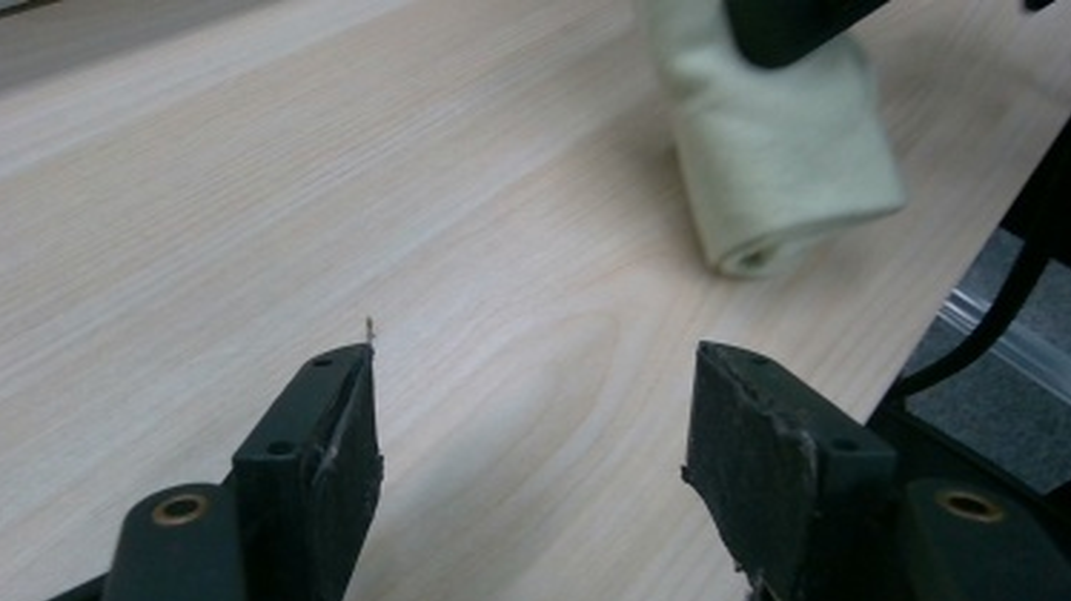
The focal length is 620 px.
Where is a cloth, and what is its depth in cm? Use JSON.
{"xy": [788, 164], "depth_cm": 15.4}
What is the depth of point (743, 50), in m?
0.153
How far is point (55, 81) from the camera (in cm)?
17.0
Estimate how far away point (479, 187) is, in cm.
17.6
